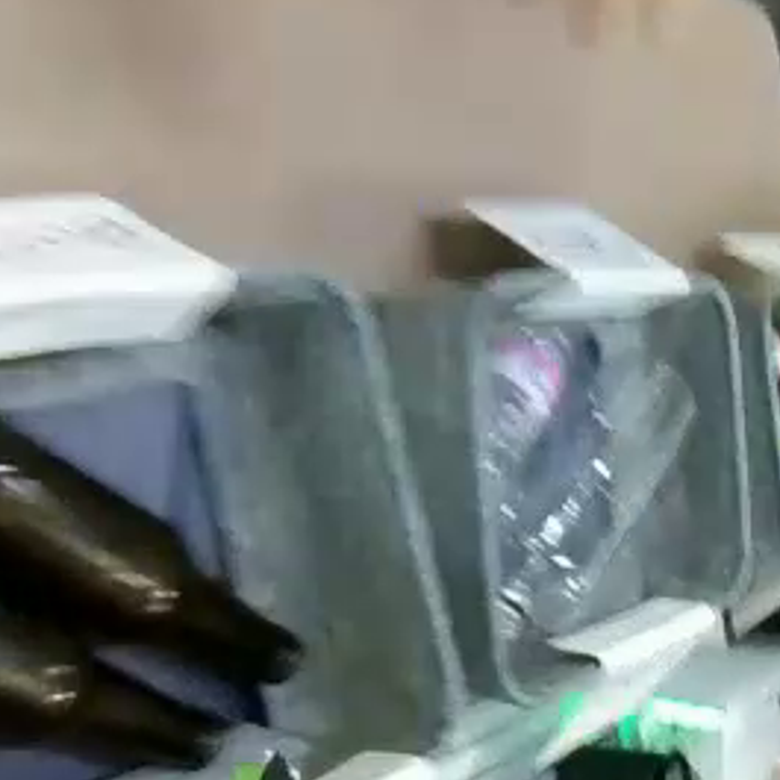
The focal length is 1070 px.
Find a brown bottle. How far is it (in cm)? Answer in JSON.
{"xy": [4, 510], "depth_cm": 36.3}
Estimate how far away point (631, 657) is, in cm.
63.4
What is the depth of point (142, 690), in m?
0.418
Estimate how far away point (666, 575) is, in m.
0.706
